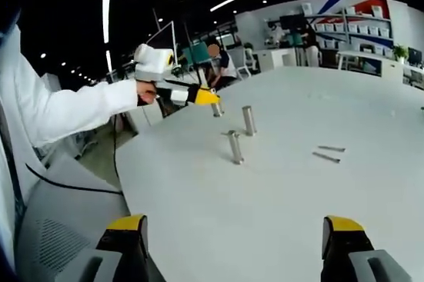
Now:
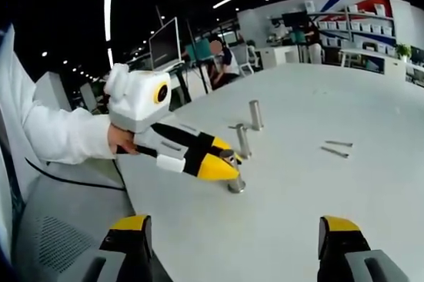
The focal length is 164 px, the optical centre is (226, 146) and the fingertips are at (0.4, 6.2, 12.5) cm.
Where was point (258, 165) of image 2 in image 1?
[252, 170]
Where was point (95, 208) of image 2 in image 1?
[92, 211]
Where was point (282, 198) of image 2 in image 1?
[274, 202]
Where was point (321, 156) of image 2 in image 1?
[314, 161]
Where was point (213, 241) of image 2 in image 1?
[208, 242]
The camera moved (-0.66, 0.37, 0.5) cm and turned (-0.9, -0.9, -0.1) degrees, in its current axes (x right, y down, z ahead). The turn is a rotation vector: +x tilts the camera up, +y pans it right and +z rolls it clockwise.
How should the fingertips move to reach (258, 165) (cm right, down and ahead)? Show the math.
In image 1: (252, 170)
Lens distortion: small
Corrected for the turn = (252, 170) rotated by (0.9, 0.9, 0.1) degrees = (255, 167)
Shift in x = 255 - 258 = -3 px, too small to triangulate
Depth by eye ≈ 26.1 cm
Right of the camera = (x - centre x) × depth / focal length = (258 - 226) × 26.1 / 164 = 5.1 cm
Down from the camera = (y - centre y) × depth / focal length = (165 - 146) × 26.1 / 164 = 3.0 cm
Offset = (right, down, depth) - fingertips = (5.1, 3.0, 26.1) - (0.4, 6.2, 12.5) = (4.7, -3.2, 13.6) cm
If I closed now, would that point be between the fingertips? no
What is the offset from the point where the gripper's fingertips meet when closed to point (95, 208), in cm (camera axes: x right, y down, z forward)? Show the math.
In image 1: (92, 211)
Lens distortion: too large to triangulate
Depth by eye ≈ 20.1 cm
Right of the camera ≈ -22.6 cm
Down from the camera ≈ 10.7 cm
Offset = (right, down, depth) - fingertips = (-22.6, 10.7, 20.1) - (0.4, 6.2, 12.5) = (-23.0, 4.5, 7.6) cm
If I closed now, would that point be between the fingertips? no
